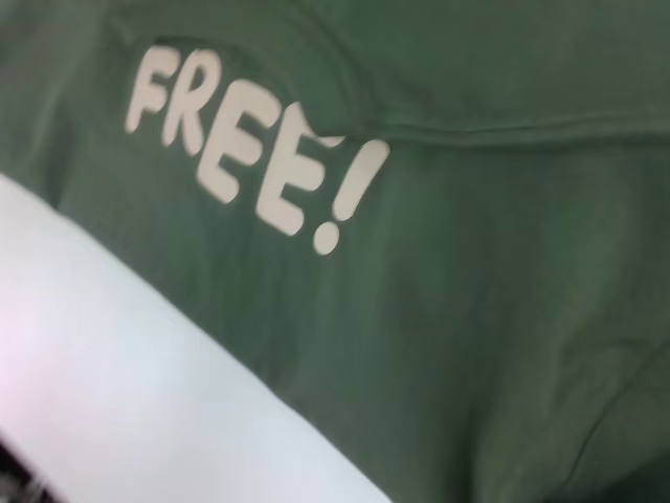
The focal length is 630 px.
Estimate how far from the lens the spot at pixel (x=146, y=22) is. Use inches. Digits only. 13.8
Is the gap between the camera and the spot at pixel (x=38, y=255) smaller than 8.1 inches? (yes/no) no
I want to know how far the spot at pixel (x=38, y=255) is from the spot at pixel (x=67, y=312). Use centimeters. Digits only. 5.3
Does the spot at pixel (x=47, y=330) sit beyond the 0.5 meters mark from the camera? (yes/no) no
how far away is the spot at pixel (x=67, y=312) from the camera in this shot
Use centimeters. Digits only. 37.9
